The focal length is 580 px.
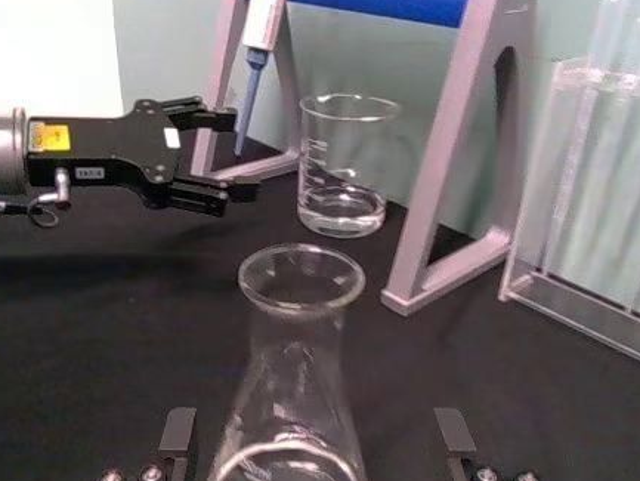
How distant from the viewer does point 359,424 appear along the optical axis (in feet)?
1.148

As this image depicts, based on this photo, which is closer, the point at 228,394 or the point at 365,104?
the point at 228,394

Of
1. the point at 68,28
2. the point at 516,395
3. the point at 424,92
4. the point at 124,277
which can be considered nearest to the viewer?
the point at 516,395

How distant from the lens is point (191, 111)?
42.7 cm

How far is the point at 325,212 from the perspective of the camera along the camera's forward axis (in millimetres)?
554

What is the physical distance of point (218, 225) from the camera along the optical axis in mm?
565

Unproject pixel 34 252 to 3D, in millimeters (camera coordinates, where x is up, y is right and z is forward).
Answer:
(-10, -251, 498)

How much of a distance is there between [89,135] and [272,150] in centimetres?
40.9

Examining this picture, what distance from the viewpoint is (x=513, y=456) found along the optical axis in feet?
1.101

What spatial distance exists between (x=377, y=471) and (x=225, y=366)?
0.401 feet

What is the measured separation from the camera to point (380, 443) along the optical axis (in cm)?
33.8

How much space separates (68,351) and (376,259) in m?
0.268

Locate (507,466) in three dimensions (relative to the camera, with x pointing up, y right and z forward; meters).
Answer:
(-0.126, 0.104, 0.329)

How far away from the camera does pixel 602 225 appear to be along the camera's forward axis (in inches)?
18.88

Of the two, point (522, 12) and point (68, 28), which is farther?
point (68, 28)

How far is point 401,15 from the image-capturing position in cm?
44.0

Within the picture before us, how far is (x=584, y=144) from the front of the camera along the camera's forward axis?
1.536 ft

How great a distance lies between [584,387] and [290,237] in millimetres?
277

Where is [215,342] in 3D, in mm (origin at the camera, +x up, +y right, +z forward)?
(-72, -74, 406)

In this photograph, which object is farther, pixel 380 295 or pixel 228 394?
pixel 380 295

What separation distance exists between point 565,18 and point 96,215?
0.450 m

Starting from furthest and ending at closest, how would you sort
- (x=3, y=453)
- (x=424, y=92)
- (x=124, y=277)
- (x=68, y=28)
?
(x=68, y=28), (x=424, y=92), (x=124, y=277), (x=3, y=453)

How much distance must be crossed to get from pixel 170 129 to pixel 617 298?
0.379m
